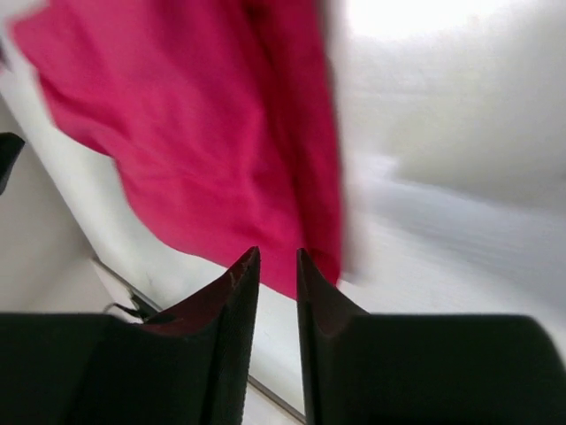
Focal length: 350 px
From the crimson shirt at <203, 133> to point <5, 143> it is 23 centimetres.
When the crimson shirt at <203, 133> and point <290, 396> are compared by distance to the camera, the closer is the crimson shirt at <203, 133>.
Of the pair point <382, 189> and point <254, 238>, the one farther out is point <254, 238>.
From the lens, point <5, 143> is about 28 centimetres away.
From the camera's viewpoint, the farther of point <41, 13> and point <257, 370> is point <257, 370>.
